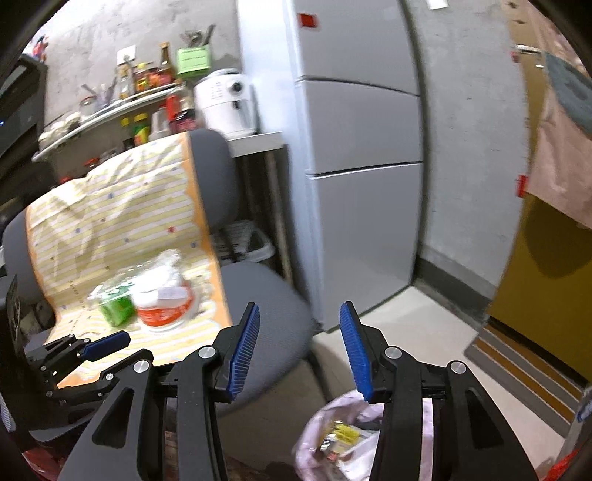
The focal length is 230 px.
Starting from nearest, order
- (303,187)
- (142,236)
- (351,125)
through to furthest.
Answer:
(142,236) → (351,125) → (303,187)

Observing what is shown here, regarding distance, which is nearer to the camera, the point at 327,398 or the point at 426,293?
the point at 327,398

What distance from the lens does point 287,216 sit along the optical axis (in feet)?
2.68

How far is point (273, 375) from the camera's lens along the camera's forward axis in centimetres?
26.7

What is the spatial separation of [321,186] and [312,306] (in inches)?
19.24

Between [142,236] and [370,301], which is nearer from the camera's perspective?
[142,236]

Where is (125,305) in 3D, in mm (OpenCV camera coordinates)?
(-350, 108, 355)

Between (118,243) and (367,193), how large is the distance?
71.9cm

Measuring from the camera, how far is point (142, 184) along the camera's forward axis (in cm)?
43.9

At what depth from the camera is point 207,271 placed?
20.95 inches

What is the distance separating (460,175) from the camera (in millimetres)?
690

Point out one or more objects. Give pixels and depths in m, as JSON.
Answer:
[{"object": "green packet", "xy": [116, 305], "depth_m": 0.331}, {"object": "white fridge", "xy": [362, 185], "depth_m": 0.657}, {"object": "striped cloth", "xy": [110, 214], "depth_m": 0.407}, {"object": "red-and-white cup", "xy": [164, 306], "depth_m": 0.334}, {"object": "grey chair", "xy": [266, 295], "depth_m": 0.402}]

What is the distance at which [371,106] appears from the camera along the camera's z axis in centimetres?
55.7

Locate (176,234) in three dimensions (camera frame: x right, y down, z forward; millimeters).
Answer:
(-296, -43, 498)

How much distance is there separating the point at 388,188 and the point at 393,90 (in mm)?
353

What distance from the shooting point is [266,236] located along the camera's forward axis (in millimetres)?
931

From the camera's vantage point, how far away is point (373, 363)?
0.07 m

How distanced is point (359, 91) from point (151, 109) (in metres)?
0.82
